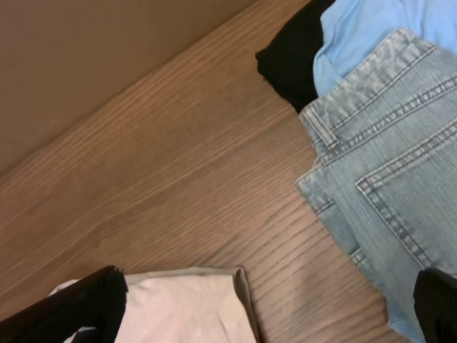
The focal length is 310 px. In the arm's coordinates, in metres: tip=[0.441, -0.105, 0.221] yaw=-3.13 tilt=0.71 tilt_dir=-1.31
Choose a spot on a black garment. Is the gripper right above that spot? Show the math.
Black garment: at (286, 58)
Going straight down, the gripper lands at: (316, 262)
Gap right in the image ≈ -0.025 m
Gap up in the image ≈ 0.216 m
Image right, in the arm's axes = (cos(yaw), sin(yaw)) = (cos(-3.13), sin(-3.13)) = (-1.000, -0.012)
Image up, in the arm's axes = (-sin(yaw), cos(yaw)) = (0.012, -1.000)
Move = gap right * image right + gap up * image up = -0.025 * (-1.000, -0.012) + 0.216 * (0.012, -1.000) = (0.028, -0.216) m
New position = tip + move = (0.441, -0.105) + (0.028, -0.216) = (0.469, -0.321) m
Distance to move = sqrt(0.028^2 + (-0.216)^2) = 0.218 m
Lined up (within 0.02 m)? 0.218 >= 0.02, so no
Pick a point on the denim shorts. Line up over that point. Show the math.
Denim shorts: at (438, 185)
Going straight down, the gripper lands at: (316, 262)
Gap right in the image ≈ 0.106 m
Gap up in the image ≈ 0.064 m
Image right, in the arm's axes = (cos(yaw), sin(yaw)) = (cos(-3.13), sin(-3.13)) = (-1.000, -0.012)
Image up, in the arm's axes = (-sin(yaw), cos(yaw)) = (0.012, -1.000)
Move = gap right * image right + gap up * image up = 0.106 * (-1.000, -0.012) + 0.064 * (0.012, -1.000) = (-0.105, -0.065) m
New position = tip + move = (0.441, -0.105) + (-0.105, -0.065) = (0.336, -0.170) m
Distance to move = sqrt((-0.105)^2 + (-0.065)^2) = 0.123 m
Lined up before moving (within 0.02 m)? 0.123 >= 0.02, so no
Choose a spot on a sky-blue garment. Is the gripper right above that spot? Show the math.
Sky-blue garment: at (360, 22)
Going straight down, the gripper lands at: (316, 262)
Gap right in the image ≈ 0.055 m
Gap up in the image ≈ 0.236 m
Image right, in the arm's axes = (cos(yaw), sin(yaw)) = (cos(-3.13), sin(-3.13)) = (-1.000, -0.012)
Image up, in the arm's axes = (-sin(yaw), cos(yaw)) = (0.012, -1.000)
Move = gap right * image right + gap up * image up = 0.055 * (-1.000, -0.012) + 0.236 * (0.012, -1.000) = (-0.052, -0.237) m
New position = tip + move = (0.441, -0.105) + (-0.052, -0.237) = (0.389, -0.342) m
Distance to move = sqrt((-0.052)^2 + (-0.237)^2) = 0.243 m
Lined up (within 0.02 m)? 0.243 >= 0.02, so no
